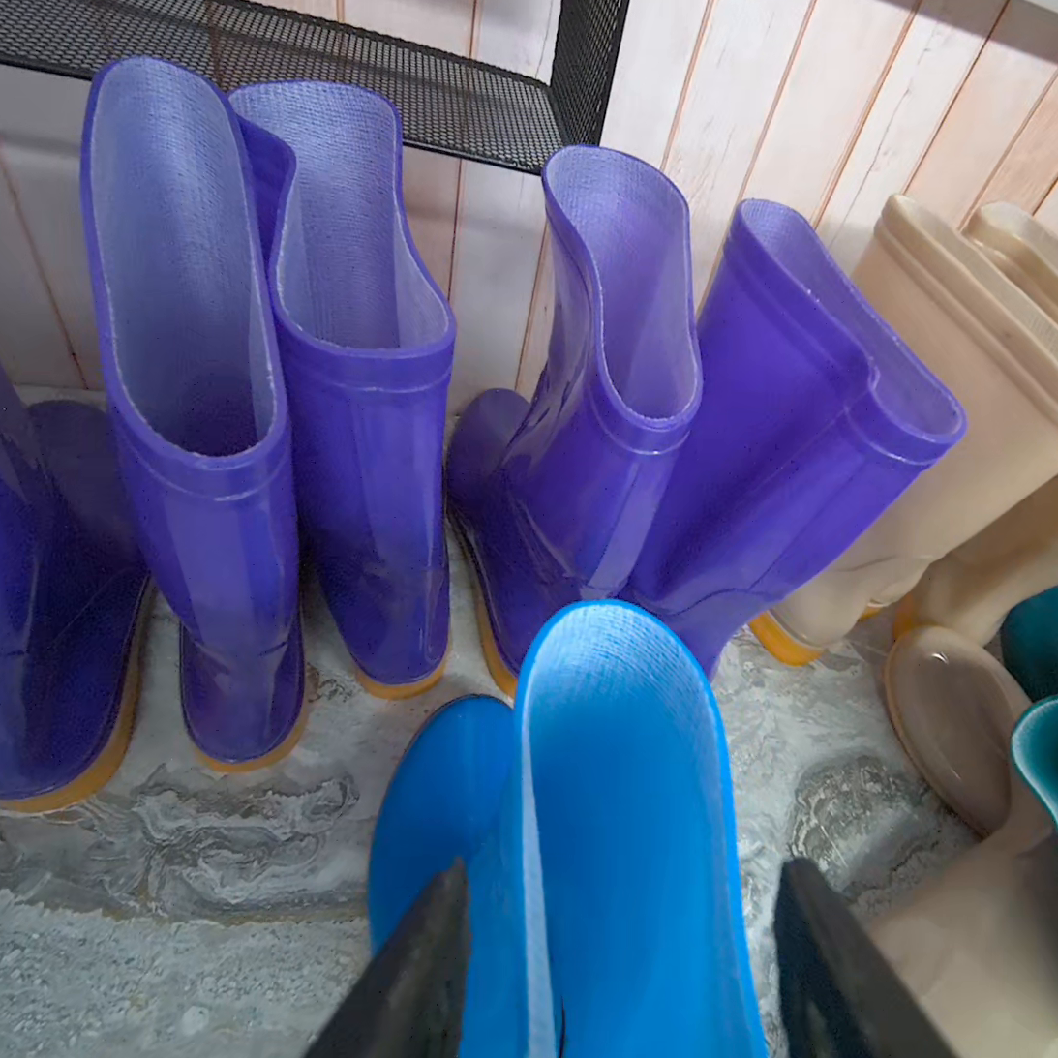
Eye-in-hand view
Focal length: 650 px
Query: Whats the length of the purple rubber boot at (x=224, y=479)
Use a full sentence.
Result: A ruler laid along the purple rubber boot at (x=224, y=479) would read about 0.281 m.
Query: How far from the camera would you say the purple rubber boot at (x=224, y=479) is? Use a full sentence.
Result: From the lens, the purple rubber boot at (x=224, y=479) is about 0.153 m away.
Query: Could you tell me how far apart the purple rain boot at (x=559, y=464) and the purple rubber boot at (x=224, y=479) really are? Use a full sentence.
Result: The purple rubber boot at (x=224, y=479) lies at a distance from the purple rain boot at (x=559, y=464) of about 0.119 m.
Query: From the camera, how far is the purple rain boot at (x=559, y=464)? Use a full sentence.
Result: The distance from the camera to the purple rain boot at (x=559, y=464) comes out to 0.250 m.
